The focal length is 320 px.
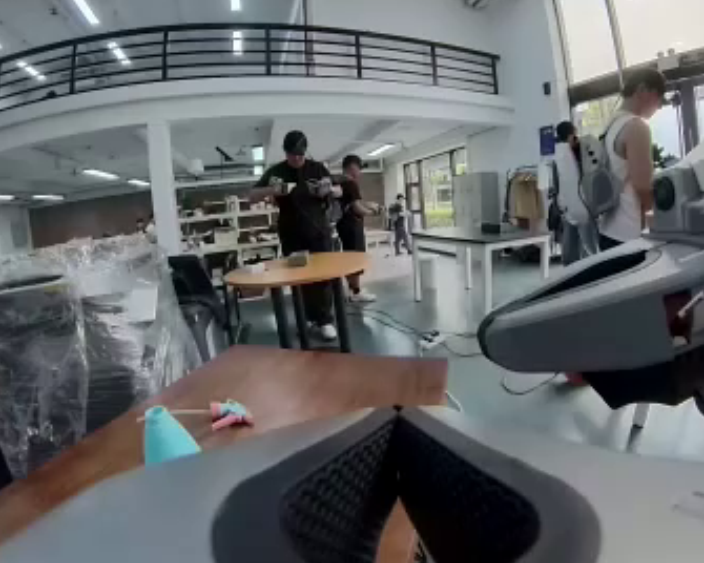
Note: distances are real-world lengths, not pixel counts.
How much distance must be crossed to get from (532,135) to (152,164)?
5.186 metres

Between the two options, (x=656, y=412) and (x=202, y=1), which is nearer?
(x=656, y=412)

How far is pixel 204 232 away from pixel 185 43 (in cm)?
244.2

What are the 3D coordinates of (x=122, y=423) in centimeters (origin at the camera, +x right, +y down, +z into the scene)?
(-44.2, 27.6, 53.6)

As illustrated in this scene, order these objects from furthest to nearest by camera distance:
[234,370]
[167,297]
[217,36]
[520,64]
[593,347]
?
[520,64]
[217,36]
[167,297]
[234,370]
[593,347]

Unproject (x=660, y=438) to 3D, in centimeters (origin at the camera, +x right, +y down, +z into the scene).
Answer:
(132.7, 74.6, 96.1)

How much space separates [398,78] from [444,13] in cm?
153.9

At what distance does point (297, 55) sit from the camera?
356.5 cm

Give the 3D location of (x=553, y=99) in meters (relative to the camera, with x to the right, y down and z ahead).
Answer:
(2.800, -2.552, 3.484)

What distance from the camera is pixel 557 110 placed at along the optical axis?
11.384 feet

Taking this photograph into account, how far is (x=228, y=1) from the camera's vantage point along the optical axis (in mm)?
3471

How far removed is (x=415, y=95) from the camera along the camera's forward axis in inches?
150.48

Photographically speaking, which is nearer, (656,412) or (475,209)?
(656,412)

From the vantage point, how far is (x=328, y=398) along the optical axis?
1.949 feet

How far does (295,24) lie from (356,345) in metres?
4.468

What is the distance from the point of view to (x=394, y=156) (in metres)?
5.544

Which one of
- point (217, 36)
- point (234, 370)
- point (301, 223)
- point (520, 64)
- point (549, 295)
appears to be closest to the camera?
point (549, 295)

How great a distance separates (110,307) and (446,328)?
235.1 centimetres

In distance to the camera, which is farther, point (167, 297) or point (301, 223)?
point (301, 223)

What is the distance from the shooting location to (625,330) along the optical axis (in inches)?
3.35

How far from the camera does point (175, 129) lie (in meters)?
3.528

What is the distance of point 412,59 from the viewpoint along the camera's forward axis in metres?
3.878

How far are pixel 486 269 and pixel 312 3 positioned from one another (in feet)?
13.981
